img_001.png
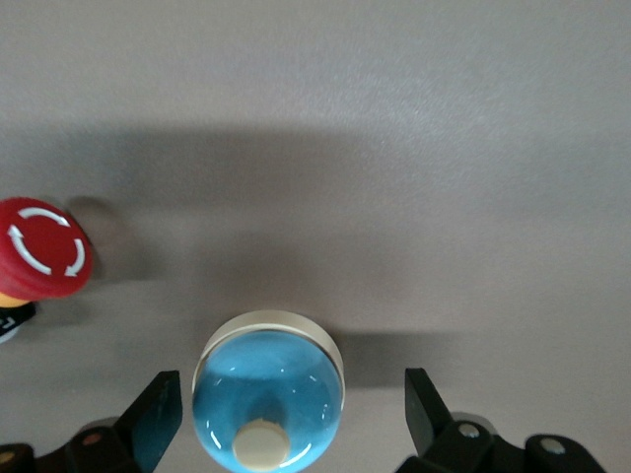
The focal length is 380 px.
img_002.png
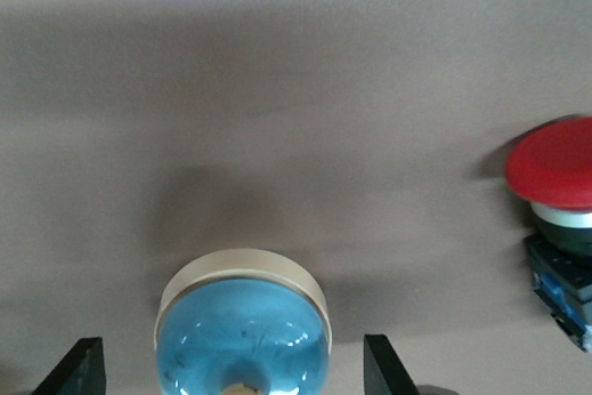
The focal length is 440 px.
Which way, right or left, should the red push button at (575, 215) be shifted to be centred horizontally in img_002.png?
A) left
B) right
A
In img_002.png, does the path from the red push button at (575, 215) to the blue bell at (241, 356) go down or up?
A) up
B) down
B
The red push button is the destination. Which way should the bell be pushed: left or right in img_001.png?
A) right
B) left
B
